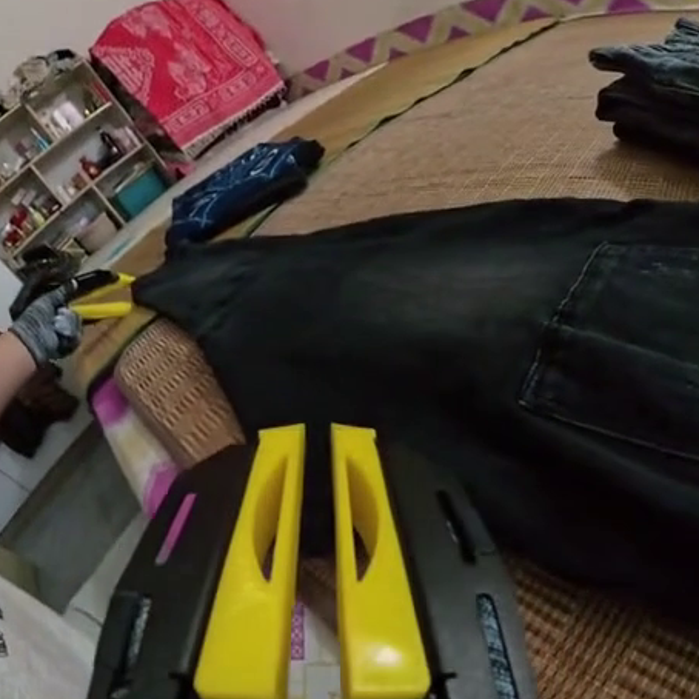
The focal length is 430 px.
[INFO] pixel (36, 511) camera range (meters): 2.30
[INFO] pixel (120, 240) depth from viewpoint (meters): 2.17
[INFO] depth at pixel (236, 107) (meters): 2.74
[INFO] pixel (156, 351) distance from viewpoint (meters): 0.61
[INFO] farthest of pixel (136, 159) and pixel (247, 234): pixel (136, 159)
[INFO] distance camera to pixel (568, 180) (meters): 0.45
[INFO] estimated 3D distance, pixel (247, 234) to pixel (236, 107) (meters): 2.47
